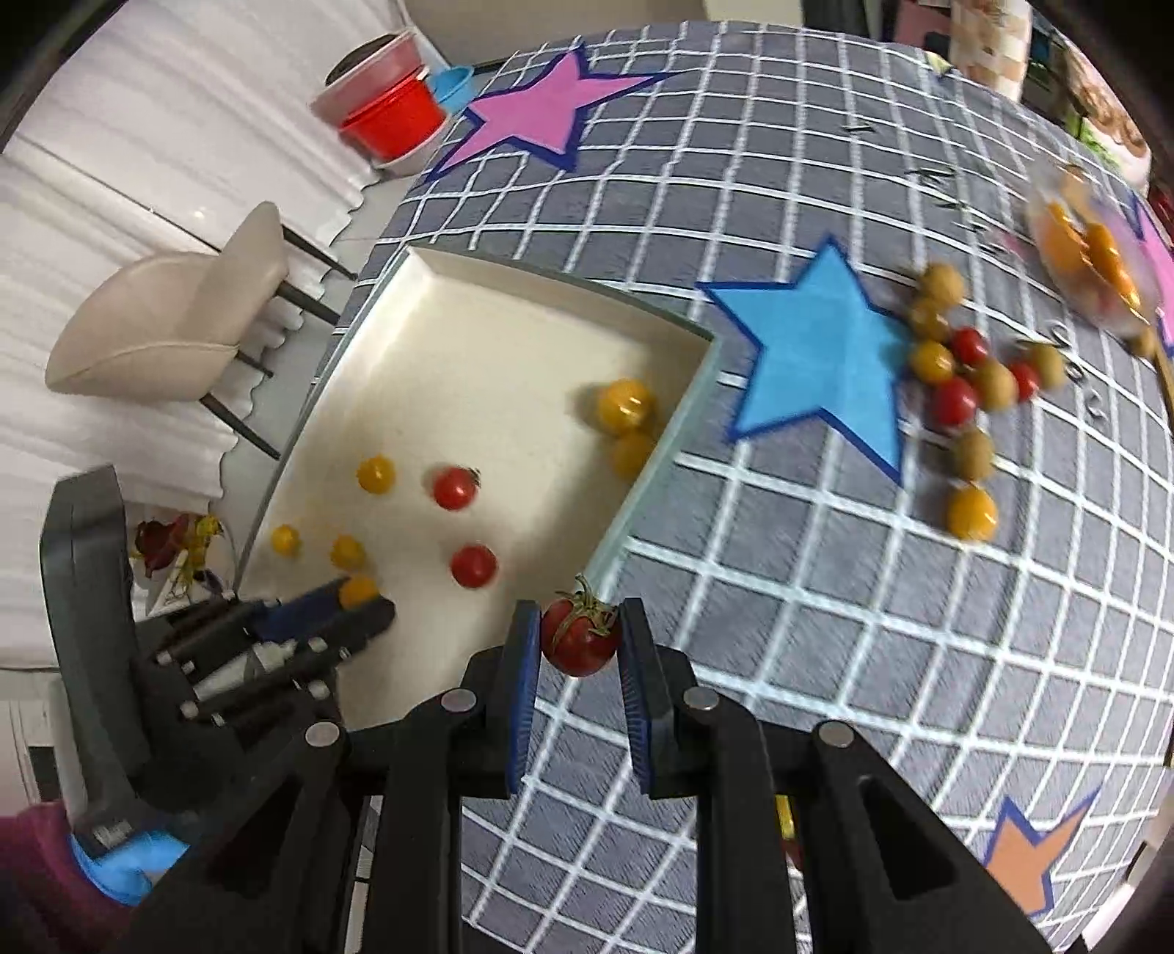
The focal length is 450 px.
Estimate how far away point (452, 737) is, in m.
0.065
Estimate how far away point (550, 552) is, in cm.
21.0
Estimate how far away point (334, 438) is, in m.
0.274
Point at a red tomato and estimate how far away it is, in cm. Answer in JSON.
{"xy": [580, 637], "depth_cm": 10.7}
